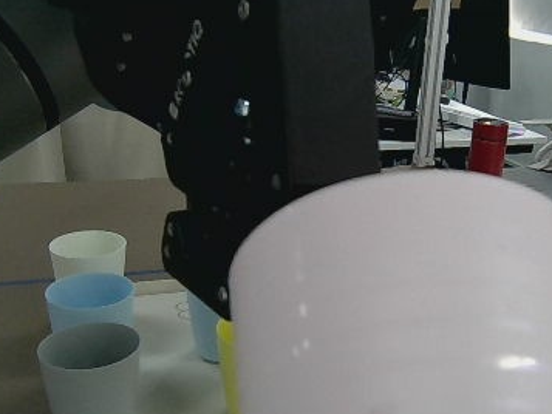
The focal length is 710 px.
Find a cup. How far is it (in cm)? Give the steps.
Position in the image: (104, 376)
Edge pixels: (45, 388), (136, 388)
Apparent span = 136 - 45 = 91 px
Real span ≈ 6.7 cm
Depth = focal length · real span / apparent span = 710 · 6.7 / 91 = 52.3 cm
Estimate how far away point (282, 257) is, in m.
0.146
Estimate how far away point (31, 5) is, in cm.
32.0
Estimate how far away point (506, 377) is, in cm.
12.8
